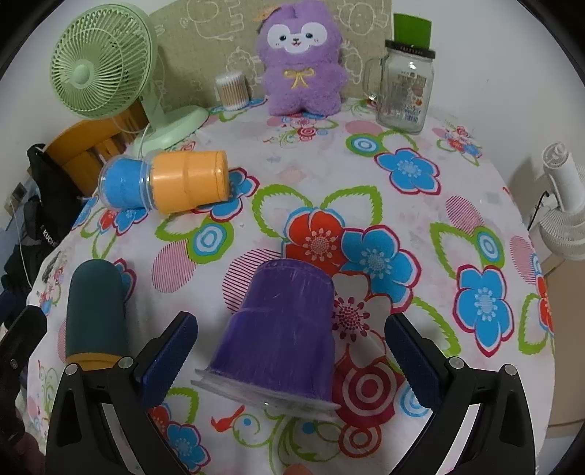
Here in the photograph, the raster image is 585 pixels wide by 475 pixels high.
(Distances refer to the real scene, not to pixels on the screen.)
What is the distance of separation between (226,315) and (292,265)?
7.7cm

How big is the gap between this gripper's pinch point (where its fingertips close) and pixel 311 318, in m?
0.03

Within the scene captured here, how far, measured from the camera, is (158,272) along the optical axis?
18.9 centimetres

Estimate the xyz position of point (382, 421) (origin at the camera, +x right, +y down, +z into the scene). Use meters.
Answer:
(0.061, 0.114, 0.108)

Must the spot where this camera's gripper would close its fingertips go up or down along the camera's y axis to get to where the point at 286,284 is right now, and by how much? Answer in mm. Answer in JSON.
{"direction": "up", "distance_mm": 20}

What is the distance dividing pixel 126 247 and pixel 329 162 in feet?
0.85

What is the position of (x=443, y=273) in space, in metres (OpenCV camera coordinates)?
(0.129, 0.019, 0.158)

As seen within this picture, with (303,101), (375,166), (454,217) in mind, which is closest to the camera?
(454,217)

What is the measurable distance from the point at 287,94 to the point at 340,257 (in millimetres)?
268

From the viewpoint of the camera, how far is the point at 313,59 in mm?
236

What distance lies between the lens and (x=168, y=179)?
6.94 inches

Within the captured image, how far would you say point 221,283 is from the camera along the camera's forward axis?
0.18 meters

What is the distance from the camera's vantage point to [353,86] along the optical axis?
33.3cm

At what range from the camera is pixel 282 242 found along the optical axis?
19.1 centimetres

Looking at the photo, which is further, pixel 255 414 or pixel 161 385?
pixel 255 414

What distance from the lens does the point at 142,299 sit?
17.6cm

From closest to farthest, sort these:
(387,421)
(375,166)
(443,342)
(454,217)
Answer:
(387,421) → (443,342) → (454,217) → (375,166)

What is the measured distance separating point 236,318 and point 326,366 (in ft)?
0.16

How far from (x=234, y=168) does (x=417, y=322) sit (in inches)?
9.90

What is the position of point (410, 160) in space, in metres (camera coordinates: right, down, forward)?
(0.149, -0.112, 0.236)

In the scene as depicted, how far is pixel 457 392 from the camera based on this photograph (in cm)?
4.6

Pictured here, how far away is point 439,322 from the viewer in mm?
138

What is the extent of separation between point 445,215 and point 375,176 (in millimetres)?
87

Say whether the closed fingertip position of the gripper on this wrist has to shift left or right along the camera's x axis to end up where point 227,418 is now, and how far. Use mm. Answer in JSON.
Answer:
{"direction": "left", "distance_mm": 45}

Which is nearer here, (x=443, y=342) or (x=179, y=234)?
(x=443, y=342)

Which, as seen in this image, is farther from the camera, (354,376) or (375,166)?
(375,166)

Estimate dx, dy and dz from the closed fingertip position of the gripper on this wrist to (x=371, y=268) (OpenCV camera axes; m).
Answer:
(0.062, -0.022, 0.040)
